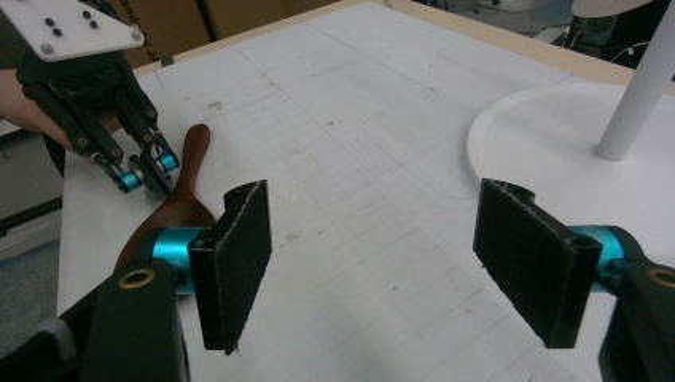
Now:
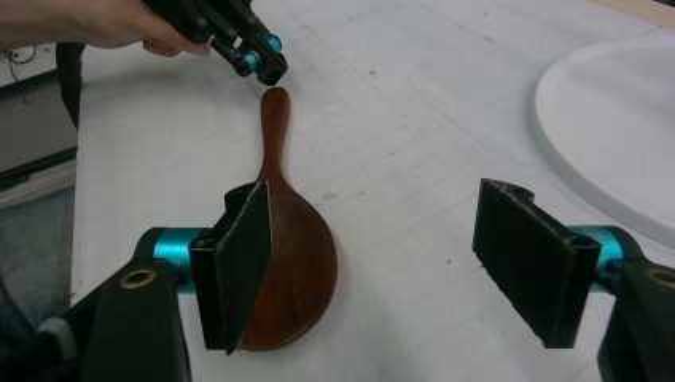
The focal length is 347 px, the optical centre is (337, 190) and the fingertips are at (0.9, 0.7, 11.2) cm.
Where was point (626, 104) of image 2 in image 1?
[542, 142]
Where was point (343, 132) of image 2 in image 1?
[305, 179]
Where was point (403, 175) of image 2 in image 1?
[356, 215]
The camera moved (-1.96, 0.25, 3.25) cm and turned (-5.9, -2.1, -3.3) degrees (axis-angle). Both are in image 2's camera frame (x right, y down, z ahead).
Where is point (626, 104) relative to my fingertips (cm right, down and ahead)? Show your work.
Match in image 1: (542, 142)
Lens distortion: small
Without the rotation = (542, 142) rotated by (5.9, 2.1, 3.3) degrees = (567, 116)
Parallax in x = 567 - 626 = -59 px
Pixels from centre = 567 - 337 = 230 px
Depth = (focal length * move right - pixels from centre * move ahead) / parallax = (347 * (-1.96) - 230 * 3.25) / (-59) = (-680.12 - 747.5) / (-59) = -1427.62 / (-59) = 24.2 cm
Right of the camera: about 20.3 cm
Down from the camera: about -6.1 cm
Offset = (right, down, depth) - fingertips = (20.3, -6.1, 24.2) - (0.9, 0.7, 11.2) = (19.4, -6.8, 13.0) cm
Between the fingers? no
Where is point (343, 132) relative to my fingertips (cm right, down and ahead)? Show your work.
Match in image 1: (305, 179)
Lens distortion: small
Without the rotation = (305, 179) rotated by (5.9, 2.1, 3.3) degrees = (319, 142)
Parallax in x = 319 - 343 = -24 px
Pixels from centre = 319 - 337 = -18 px
Depth = (focal length * move right - pixels from centre * move ahead) / parallax = (347 * (-1.96) - (-18) * 3.25) / (-24) = (-680.12 - (-58.5)) / (-24) = -621.62 / (-24) = 25.9 cm
Right of the camera = (x - centre x) * depth / focal length = (343 - 337) * 25.9 / 347 = 0.4 cm
Down from the camera = (y - centre y) * depth / focal length = (132 - 190) * 25.9 / 347 = -4.3 cm
Offset = (right, down, depth) - fingertips = (0.4, -4.3, 25.9) - (0.9, 0.7, 11.2) = (-0.5, -5.0, 14.7) cm
Between the fingers? no
